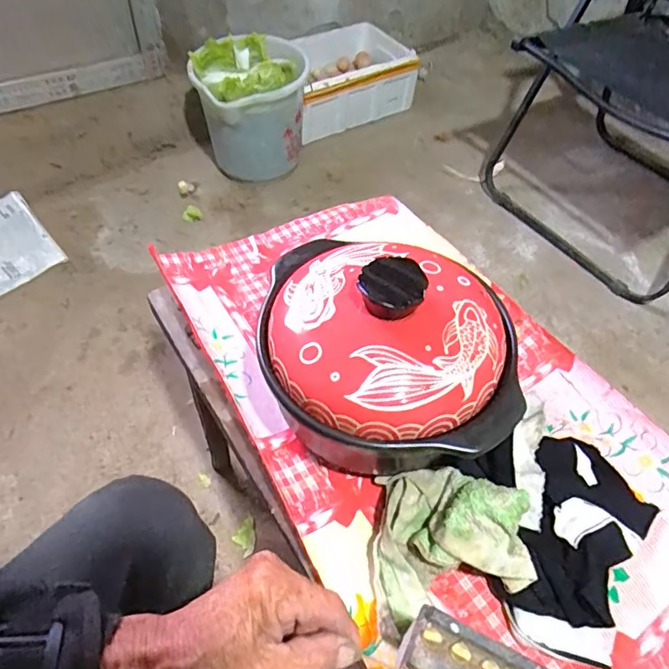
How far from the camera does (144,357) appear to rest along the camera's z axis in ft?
3.257

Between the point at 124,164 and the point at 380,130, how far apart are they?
2.280 ft

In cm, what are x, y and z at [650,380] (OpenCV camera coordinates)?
(60.7, 8.8, 101.2)

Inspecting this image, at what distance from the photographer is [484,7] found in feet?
6.189

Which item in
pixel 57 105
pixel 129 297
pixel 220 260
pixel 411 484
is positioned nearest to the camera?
pixel 411 484

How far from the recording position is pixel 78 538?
13.83 inches

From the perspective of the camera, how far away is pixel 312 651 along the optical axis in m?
0.291

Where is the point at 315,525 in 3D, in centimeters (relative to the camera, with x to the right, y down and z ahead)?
(-1.8, 18.0, 49.6)

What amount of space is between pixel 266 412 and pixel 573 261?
912mm

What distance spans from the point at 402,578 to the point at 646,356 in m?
0.833

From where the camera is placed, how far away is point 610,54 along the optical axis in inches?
51.21

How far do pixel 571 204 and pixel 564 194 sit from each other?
0.044 m

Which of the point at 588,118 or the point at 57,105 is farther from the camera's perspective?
the point at 588,118

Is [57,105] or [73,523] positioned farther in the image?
[57,105]

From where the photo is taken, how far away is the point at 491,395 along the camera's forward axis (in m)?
0.465

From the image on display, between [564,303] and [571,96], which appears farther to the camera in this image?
[571,96]

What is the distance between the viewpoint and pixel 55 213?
4.055ft

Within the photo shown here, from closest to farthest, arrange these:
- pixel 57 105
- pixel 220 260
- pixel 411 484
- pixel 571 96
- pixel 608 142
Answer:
pixel 411 484
pixel 220 260
pixel 57 105
pixel 608 142
pixel 571 96

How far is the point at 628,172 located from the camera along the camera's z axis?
1470mm

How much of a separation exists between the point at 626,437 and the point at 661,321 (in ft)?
2.167

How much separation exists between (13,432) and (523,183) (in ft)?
4.196

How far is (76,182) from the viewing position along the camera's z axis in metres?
1.275

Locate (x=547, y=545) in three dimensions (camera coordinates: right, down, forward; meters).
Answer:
(0.186, 0.185, 0.460)
